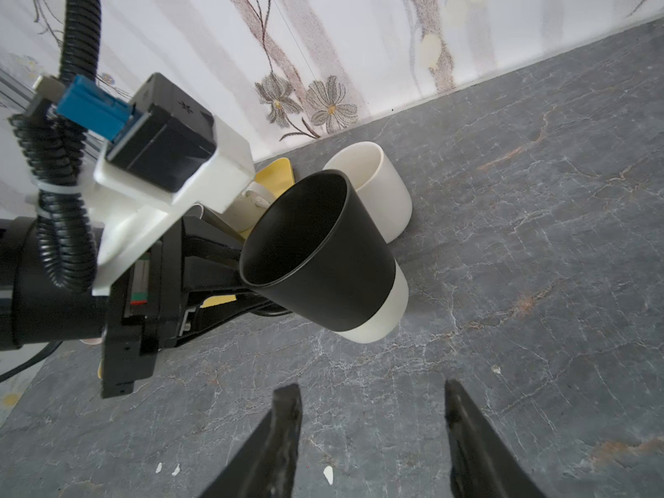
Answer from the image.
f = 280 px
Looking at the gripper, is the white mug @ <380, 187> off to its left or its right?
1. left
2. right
2
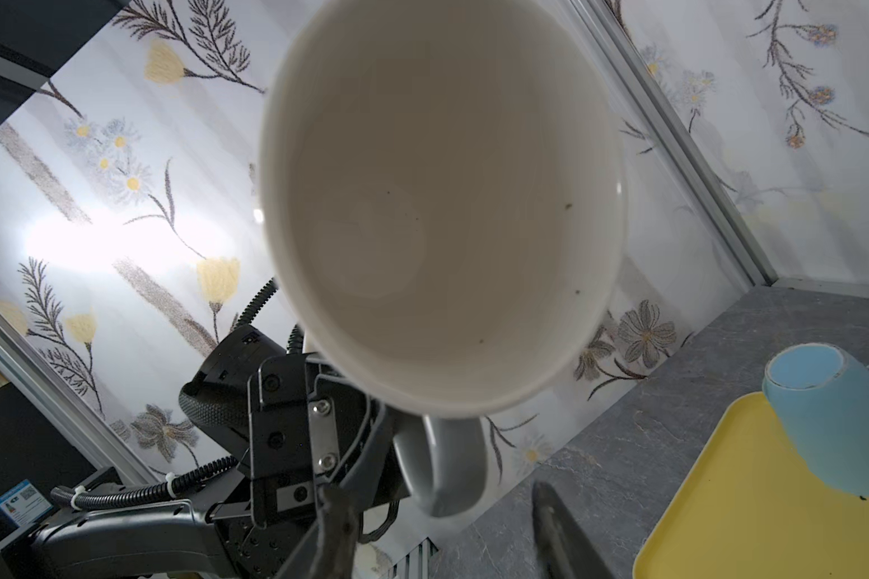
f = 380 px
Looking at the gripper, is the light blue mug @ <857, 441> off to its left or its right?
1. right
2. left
1
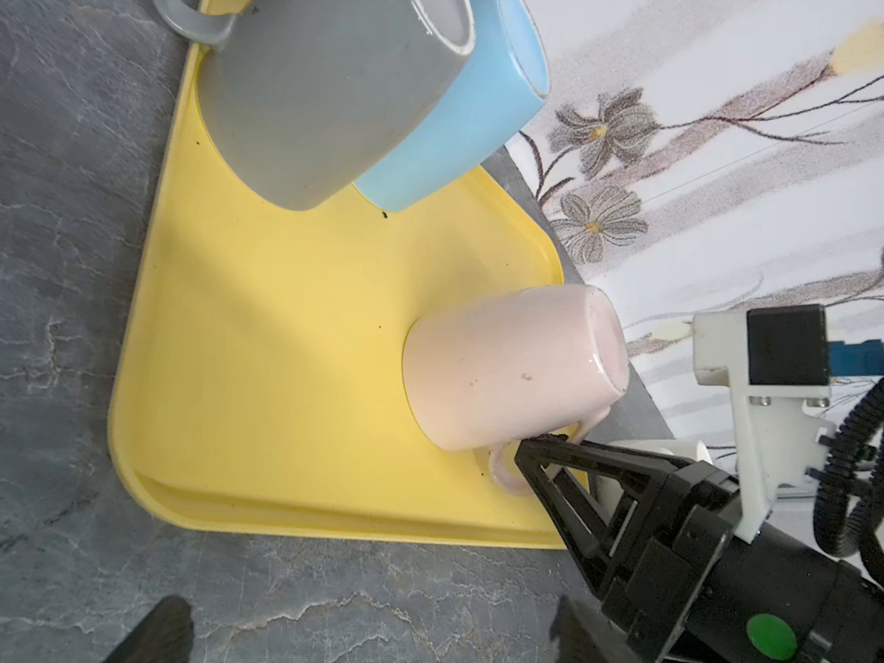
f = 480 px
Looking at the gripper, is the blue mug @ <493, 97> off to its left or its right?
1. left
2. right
2
